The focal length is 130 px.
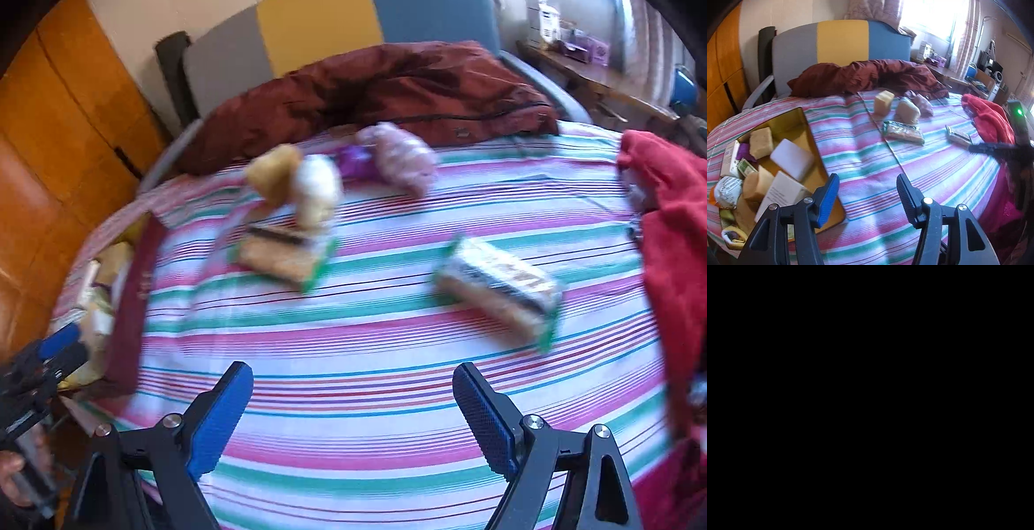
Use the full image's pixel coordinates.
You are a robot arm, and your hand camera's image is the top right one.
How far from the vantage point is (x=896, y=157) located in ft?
0.84

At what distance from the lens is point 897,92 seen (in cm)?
44.8

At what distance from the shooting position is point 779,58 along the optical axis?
59.5 centimetres

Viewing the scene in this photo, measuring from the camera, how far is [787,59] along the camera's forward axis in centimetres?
62.7

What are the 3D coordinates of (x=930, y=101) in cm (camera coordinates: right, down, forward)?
(26.0, -16.8, 45.3)

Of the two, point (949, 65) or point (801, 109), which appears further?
point (949, 65)

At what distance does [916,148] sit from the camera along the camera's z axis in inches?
11.02

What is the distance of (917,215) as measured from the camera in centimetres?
6.5

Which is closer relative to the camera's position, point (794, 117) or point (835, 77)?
point (794, 117)

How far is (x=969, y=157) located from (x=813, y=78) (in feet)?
1.78

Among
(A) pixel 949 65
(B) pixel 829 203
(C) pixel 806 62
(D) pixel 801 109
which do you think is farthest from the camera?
(A) pixel 949 65

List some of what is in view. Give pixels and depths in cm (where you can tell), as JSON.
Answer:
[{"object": "red cloth", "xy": [991, 120]}, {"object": "gold tray", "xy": [798, 116], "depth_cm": 27.8}, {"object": "green-edged cracker pack", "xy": [904, 132], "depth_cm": 28.6}, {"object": "dark red jacket", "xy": [866, 75], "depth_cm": 37.2}, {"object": "tan soap block", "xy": [883, 101], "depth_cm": 30.8}, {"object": "white sponge", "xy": [792, 160], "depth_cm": 20.1}]

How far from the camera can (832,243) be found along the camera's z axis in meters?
0.14

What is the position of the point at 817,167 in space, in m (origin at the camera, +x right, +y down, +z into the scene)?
(-0.097, 0.049, 0.228)

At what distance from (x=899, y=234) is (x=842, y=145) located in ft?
0.68

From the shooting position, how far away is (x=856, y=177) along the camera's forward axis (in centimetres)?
22.6

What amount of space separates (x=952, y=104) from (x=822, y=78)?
0.56m

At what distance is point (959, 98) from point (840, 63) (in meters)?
0.82
